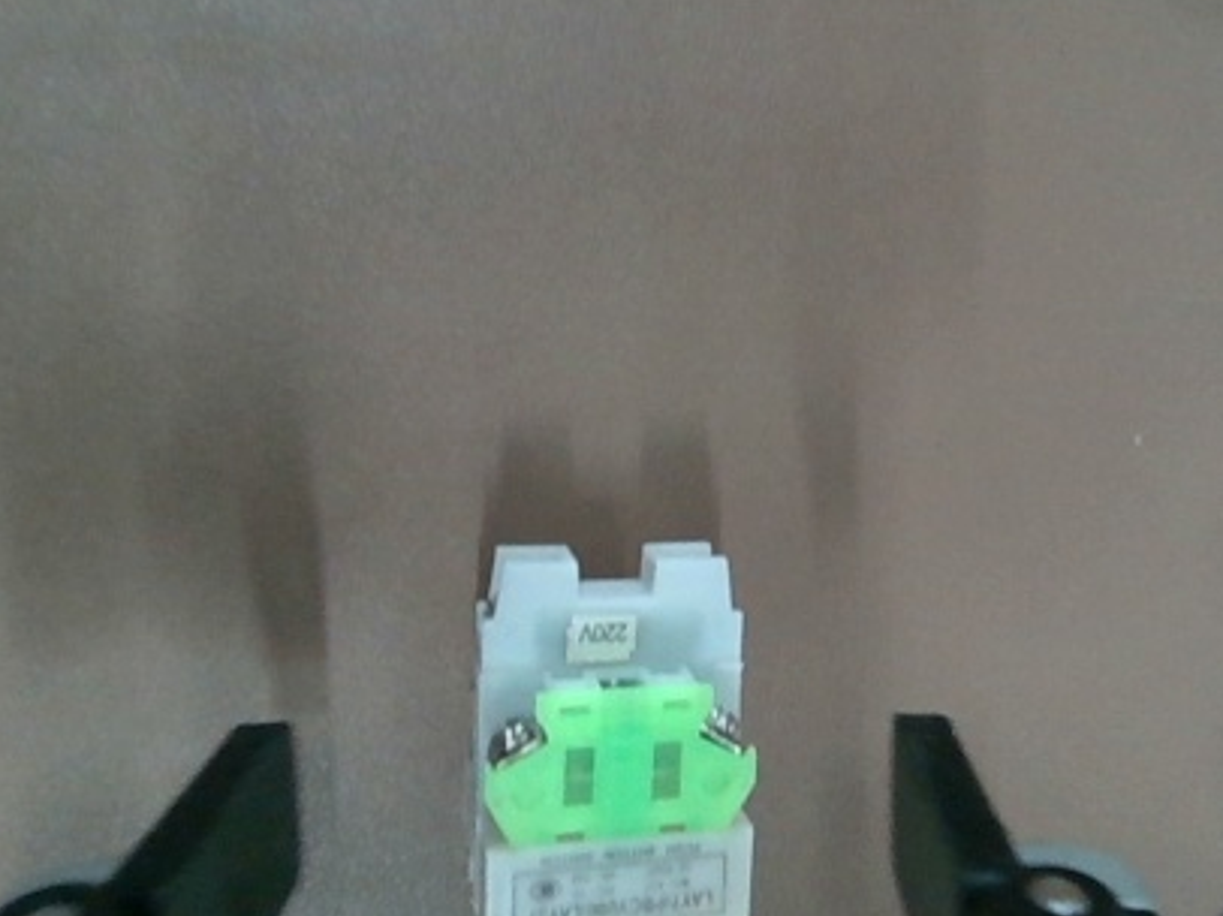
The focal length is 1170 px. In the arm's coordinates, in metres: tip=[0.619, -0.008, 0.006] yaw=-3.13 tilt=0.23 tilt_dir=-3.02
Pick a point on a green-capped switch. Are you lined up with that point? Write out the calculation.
Green-capped switch: at (619, 760)
Spot straight below the gripper: (598, 756)
Gap right in the image ≈ 0.000 m
Gap up in the image ≈ 0.004 m
Image right, in the arm's axes = (cos(yaw), sin(yaw)) = (cos(-3.13), sin(-3.13)) = (-1.000, -0.012)
Image up, in the arm's axes = (-sin(yaw), cos(yaw)) = (0.012, -1.000)
Move = gap right × image right + gap up × image up = 0.000 × (-1.000, -0.012) + 0.004 × (0.012, -1.000) = (0.000, -0.004) m
New position = tip + move = (0.619, -0.008) + (0.000, -0.004) = (0.619, -0.012) m
Distance to move = √(0.000² + (-0.004)²) = 0.004 m
Lined up (within 0.02 m)? 0.004 < 0.02, so yes
